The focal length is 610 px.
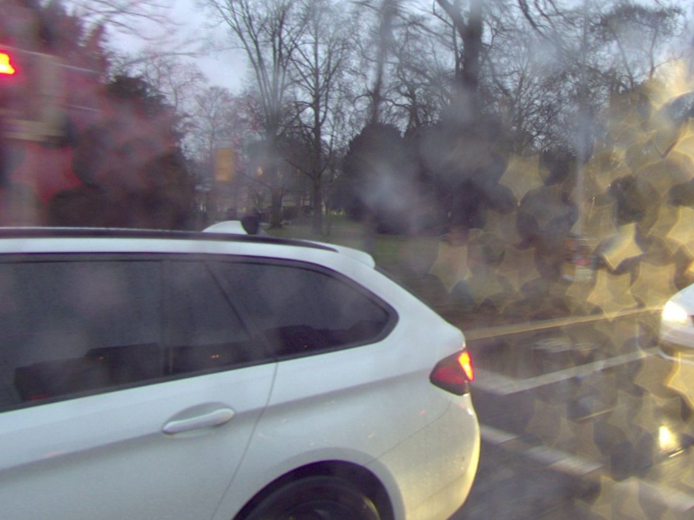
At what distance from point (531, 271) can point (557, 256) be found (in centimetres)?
62

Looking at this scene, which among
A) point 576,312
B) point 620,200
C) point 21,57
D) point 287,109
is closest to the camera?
point 21,57

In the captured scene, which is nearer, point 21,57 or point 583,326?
point 21,57

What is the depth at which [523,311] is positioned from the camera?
957 cm

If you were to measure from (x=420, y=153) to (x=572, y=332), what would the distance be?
131 ft

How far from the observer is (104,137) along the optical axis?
22589 mm

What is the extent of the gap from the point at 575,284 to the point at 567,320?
2.10 meters

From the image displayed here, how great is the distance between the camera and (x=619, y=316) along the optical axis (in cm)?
1069

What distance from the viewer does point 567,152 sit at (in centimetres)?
3558

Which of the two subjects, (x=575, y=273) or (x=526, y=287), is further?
(x=575, y=273)

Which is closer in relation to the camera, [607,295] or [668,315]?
[668,315]

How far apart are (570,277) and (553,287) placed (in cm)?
175

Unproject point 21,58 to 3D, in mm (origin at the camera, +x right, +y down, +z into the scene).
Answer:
(-3042, -1833, 6048)

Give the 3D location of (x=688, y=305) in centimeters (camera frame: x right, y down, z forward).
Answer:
(360, 46, 614)

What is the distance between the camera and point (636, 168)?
963 inches

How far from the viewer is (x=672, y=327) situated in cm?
624

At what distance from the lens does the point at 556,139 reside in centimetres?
3479

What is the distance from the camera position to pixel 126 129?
76.2ft

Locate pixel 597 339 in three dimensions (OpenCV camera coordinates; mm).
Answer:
(4906, 1502, 11614)

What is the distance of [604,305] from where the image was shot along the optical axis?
10601 millimetres

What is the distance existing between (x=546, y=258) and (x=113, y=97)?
1756cm

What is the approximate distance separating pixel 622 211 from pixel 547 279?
6.91 m

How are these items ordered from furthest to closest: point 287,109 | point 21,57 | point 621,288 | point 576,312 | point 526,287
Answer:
point 287,109, point 621,288, point 526,287, point 576,312, point 21,57
